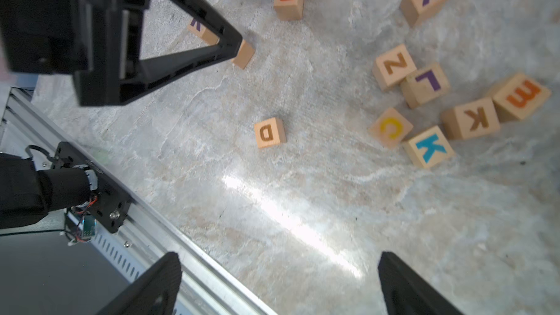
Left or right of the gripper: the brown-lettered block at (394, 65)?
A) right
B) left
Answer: A
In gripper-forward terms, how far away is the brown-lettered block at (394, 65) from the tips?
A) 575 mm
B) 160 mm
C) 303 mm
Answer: B
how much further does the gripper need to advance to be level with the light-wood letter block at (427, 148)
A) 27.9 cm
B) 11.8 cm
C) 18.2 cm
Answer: B
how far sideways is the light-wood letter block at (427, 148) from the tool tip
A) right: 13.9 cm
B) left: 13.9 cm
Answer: A
